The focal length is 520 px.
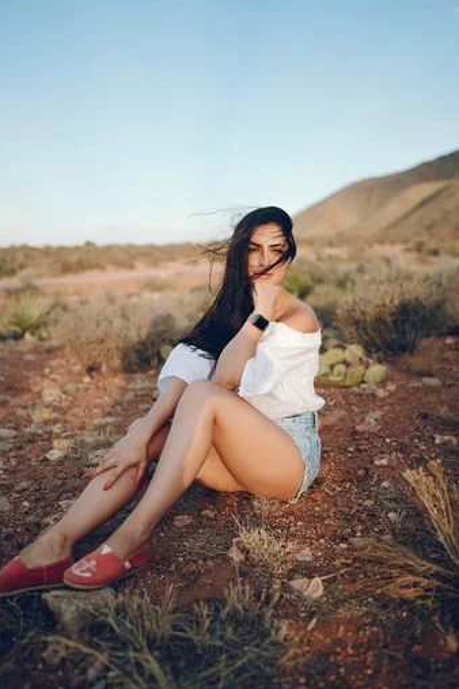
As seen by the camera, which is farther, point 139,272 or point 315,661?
point 139,272

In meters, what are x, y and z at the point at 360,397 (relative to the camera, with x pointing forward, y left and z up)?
(4.72, -1.18, -0.47)

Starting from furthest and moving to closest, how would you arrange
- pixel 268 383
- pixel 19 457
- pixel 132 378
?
pixel 132 378
pixel 19 457
pixel 268 383

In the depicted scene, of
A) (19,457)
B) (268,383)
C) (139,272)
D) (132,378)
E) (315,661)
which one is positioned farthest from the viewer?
(139,272)

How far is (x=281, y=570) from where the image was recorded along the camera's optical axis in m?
2.30

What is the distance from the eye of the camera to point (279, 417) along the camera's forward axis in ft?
8.96

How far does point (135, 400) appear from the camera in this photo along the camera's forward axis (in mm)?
5217

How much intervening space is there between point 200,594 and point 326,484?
1160mm

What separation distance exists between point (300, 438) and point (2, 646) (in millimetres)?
1548

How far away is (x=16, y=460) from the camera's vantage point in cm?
371

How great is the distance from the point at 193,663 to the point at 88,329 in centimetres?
523

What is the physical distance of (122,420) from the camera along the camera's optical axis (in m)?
4.56

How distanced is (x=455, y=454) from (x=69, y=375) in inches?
173

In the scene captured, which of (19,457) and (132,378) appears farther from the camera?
(132,378)

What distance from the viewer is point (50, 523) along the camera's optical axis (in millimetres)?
2764

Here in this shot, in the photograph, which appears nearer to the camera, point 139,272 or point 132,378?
point 132,378

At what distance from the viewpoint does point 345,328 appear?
6.20 m

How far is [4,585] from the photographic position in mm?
2079

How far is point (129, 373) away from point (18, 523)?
350 cm

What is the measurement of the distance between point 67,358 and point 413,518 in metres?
5.31

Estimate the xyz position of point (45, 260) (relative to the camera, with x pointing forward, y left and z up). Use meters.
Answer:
(23.89, 8.56, 3.92)

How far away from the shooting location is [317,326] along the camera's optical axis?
111 inches

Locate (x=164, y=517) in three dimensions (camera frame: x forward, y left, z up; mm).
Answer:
(2852, 353, -940)
